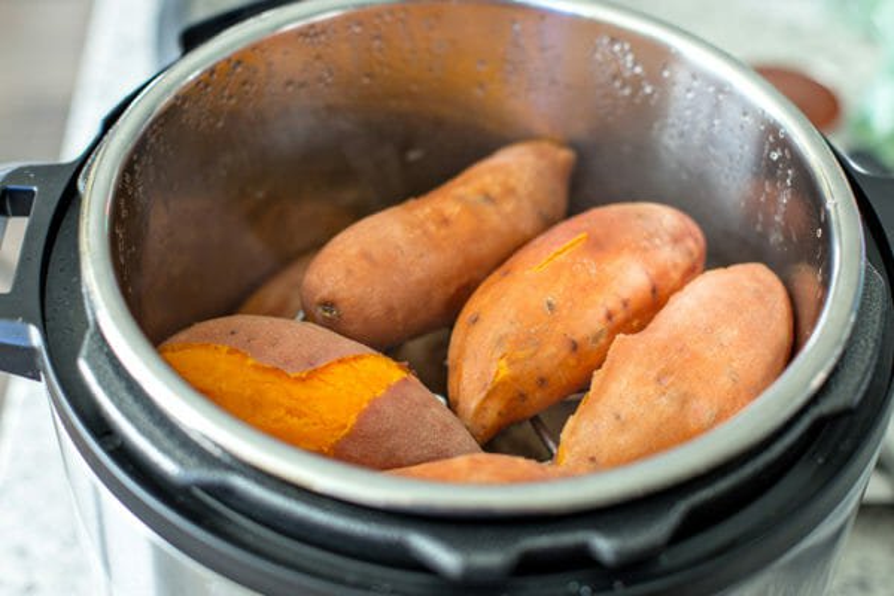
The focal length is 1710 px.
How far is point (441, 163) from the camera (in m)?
0.708
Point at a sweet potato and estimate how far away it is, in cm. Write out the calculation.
Pixel: (318, 392)
Endpoints: (172, 338), (479, 449)
Span in pixels = √((479 − 172)² + (449 − 338)²) = 326 px
Actual span ≈ 10.5 cm
Distance from the camera = focal length × actual span ÷ span in pixels = 1710 × 10.5 ÷ 326 = 55.1 cm
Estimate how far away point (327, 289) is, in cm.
61.0
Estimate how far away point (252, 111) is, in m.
0.657
